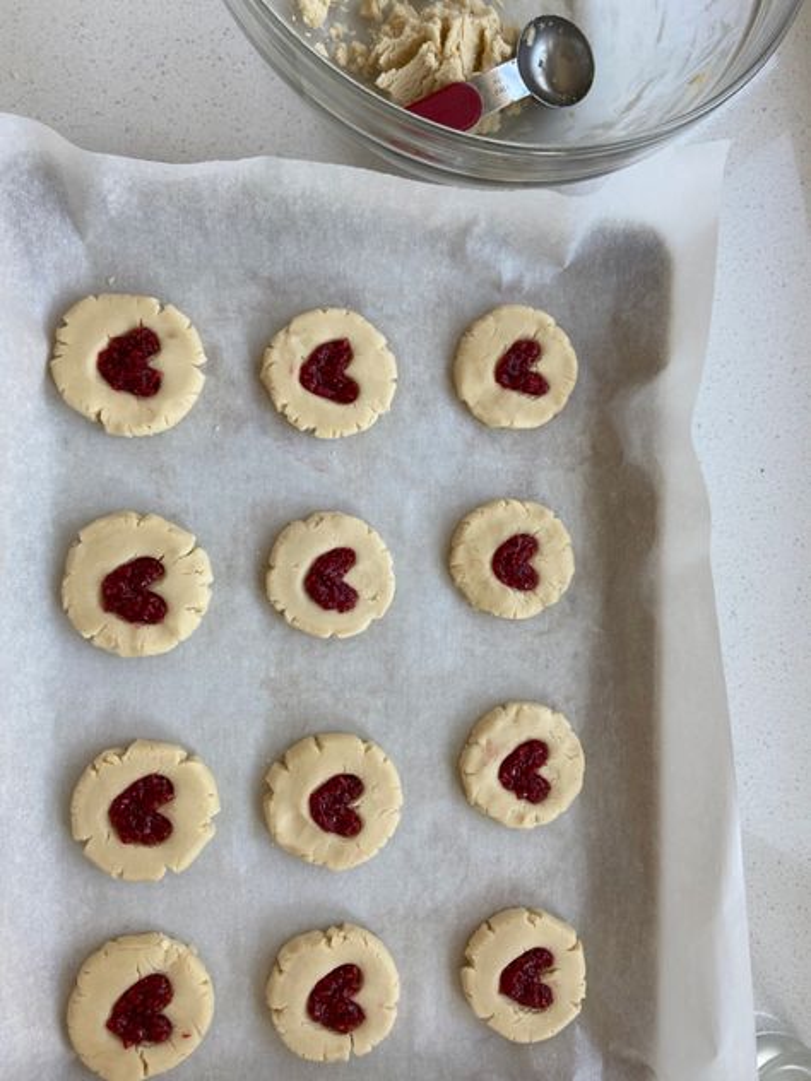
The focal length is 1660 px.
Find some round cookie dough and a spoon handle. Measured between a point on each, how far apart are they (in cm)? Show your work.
Round cookie dough: pixel (108, 334), depth ≈ 62.6 cm
Spoon handle: pixel (473, 98), depth ≈ 62.1 cm
Gap across the image ≈ 16.3 cm
Depth gap = 62.6 - 62.1 = 0.5 cm
Distance = √(gap across the image² + depth gap²) = √(16.3² + 0.5²) = 16.3 cm
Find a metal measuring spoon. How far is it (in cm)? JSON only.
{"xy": [519, 77], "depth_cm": 63.0}
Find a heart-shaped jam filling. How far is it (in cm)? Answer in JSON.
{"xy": [142, 1011], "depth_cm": 60.3}
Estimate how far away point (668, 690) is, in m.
0.64
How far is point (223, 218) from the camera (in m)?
0.63
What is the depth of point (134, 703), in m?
0.62
